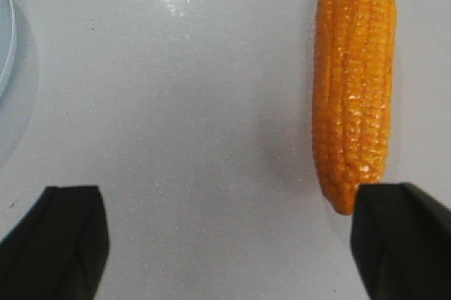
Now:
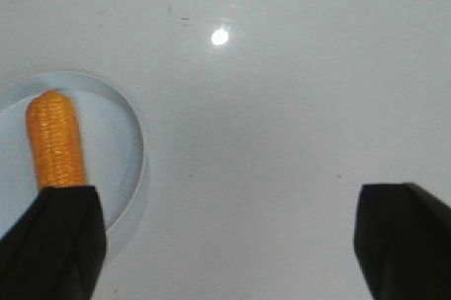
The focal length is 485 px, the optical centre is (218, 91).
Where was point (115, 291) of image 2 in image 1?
[8, 204]
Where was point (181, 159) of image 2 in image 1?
[72, 11]
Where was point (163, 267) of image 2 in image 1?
[72, 156]
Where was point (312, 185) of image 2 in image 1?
out of view
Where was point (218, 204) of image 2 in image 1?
[136, 56]
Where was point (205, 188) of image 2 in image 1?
[114, 40]
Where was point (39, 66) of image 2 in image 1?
out of view
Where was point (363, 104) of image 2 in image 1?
out of view
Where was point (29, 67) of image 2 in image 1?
out of view
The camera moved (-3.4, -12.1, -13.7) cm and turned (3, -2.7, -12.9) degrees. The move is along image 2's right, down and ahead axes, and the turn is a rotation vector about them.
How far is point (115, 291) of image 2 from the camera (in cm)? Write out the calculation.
In image 1: (8, 204)
Lens distortion: small
Corrected for the turn = (8, 204) rotated by (-3, 2.7, 12.9) degrees = (10, 181)
Shift in y = 181 - 291 = -110 px
Pixels from centre = 181 - 91 = 90 px
Depth = (focal length · move down - pixels from centre · move ahead) / shift = (485 · (-12.1) - 90 · (-13.7)) / (-110) = (-5868.5 - (-1233)) / (-110) = -4635.5 / (-110) = 42.1 cm
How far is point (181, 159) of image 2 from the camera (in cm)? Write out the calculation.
In image 1: (72, 11)
Lens distortion: small
Corrected for the turn = (72, 11) rotated by (-3, 2.7, 12.9) degrees = (116, 10)
Shift in y = 10 - 159 = -149 px
Pixels from centre = 10 - 91 = -81 px
Depth = (focal length · move down - pixels from centre · move ahead) / shift = (485 · (-12.1) - (-81) · (-13.7)) / (-149) = (-5868.5 - 1109.7) / (-149) = -6978.2 / (-149) = 46.8 cm
